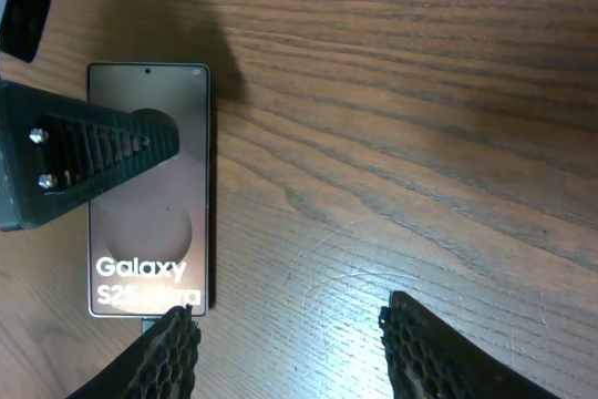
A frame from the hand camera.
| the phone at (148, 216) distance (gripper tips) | 164 millimeters. |
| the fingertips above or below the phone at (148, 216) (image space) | Below. |
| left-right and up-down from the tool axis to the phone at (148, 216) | Left 84 millimeters, down 38 millimeters. |
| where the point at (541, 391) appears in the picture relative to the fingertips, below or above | Below. |
